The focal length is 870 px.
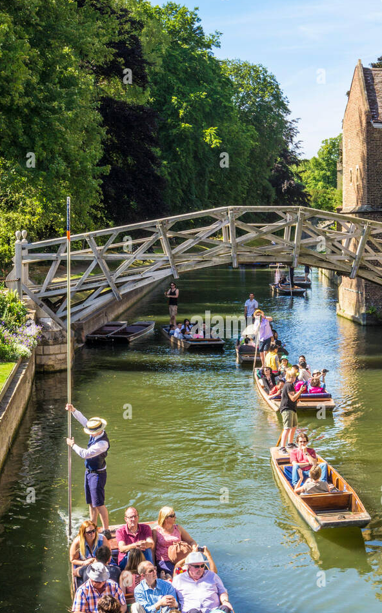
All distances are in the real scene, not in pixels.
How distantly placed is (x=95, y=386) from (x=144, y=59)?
22.6 m

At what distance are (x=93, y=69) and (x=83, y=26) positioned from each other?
9223 millimetres

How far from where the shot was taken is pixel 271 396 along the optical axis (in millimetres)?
19249

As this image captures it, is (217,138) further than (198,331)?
Yes

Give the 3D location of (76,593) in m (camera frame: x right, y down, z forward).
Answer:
(-1.18, 2.95, 8.82)

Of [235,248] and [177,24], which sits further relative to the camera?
[177,24]

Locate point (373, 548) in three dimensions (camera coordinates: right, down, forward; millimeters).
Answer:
(2442, 3229, 11364)

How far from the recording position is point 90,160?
2805cm

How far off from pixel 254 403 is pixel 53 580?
386 inches

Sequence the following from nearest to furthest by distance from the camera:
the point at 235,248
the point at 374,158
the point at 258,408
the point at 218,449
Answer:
the point at 218,449 → the point at 258,408 → the point at 235,248 → the point at 374,158

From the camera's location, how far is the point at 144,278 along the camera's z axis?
26455mm

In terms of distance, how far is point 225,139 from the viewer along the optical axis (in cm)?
5372

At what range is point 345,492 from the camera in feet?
39.2

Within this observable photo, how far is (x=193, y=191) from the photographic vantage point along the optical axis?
164 feet

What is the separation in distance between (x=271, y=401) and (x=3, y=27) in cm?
1261

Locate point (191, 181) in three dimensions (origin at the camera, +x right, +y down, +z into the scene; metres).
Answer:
(0.03, -7.09, 49.89)

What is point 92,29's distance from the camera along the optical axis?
92.6ft

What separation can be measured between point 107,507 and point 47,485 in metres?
1.56

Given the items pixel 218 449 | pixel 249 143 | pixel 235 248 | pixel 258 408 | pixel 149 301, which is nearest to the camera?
pixel 218 449

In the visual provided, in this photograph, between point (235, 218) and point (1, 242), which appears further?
point (1, 242)

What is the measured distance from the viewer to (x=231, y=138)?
5523 centimetres

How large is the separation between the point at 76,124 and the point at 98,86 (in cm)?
905

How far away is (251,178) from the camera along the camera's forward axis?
64.5 metres
